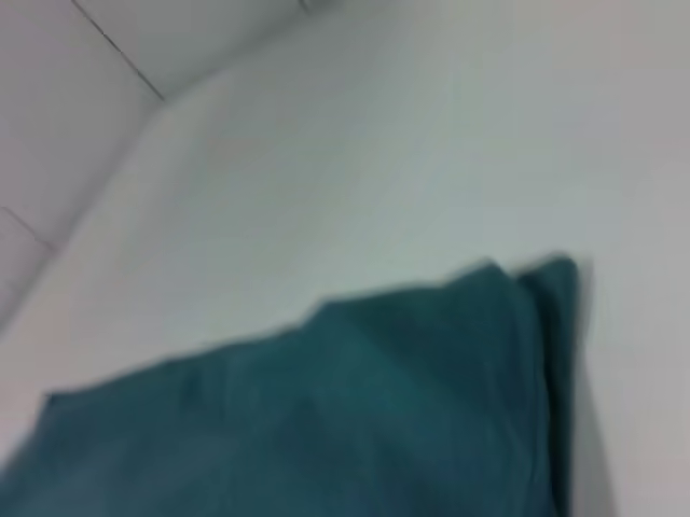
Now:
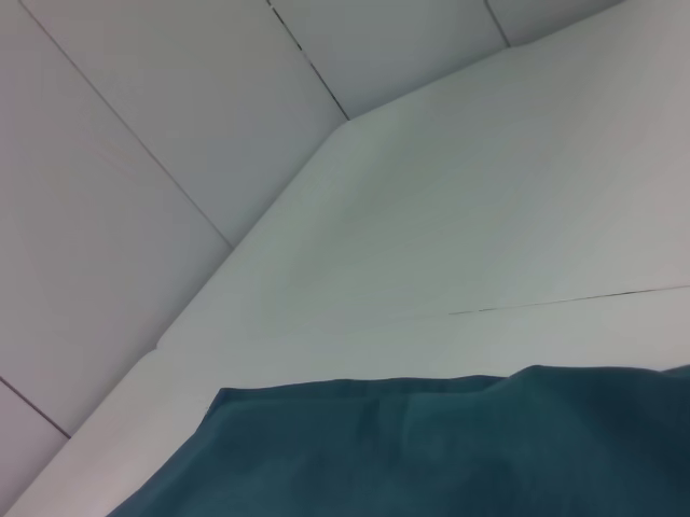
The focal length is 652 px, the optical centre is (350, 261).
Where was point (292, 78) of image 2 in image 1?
[96, 65]
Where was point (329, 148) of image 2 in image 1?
[147, 135]
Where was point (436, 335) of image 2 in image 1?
[252, 294]
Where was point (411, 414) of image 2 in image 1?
[231, 372]
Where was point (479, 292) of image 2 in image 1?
[289, 246]
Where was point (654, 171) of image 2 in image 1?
[431, 109]
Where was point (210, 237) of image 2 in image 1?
[26, 243]
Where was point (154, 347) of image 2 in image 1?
out of view
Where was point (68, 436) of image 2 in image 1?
out of view
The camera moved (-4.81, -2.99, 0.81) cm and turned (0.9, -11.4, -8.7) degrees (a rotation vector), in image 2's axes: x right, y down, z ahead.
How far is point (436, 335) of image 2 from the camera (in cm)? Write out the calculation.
Same point in image 1: (252, 294)
Lens distortion: small
With the camera's turn undone = (252, 294) rotated by (-0.9, 11.4, 8.7) degrees = (377, 299)
Shift in x = 377 - 436 = -59 px
Pixels from centre = 377 - 350 = 27 px
Depth = (focal length * move right - pixels from centre * move ahead) / shift = (652 * (-4.81) - 27 * 0.81) / (-59) = (-3136.12 - 21.87) / (-59) = -3157.99 / (-59) = 53.5 cm
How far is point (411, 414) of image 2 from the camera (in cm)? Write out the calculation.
Same point in image 1: (231, 372)
Lens distortion: small
With the camera's turn undone = (231, 372) rotated by (-0.9, 11.4, 8.7) degrees = (346, 371)
Shift in x = 346 - 411 = -65 px
Pixels from centre = 346 - 350 = -4 px
Depth = (focal length * move right - pixels from centre * move ahead) / shift = (652 * (-4.81) - (-4) * 0.81) / (-65) = (-3136.12 - (-3.24)) / (-65) = -3132.88 / (-65) = 48.2 cm
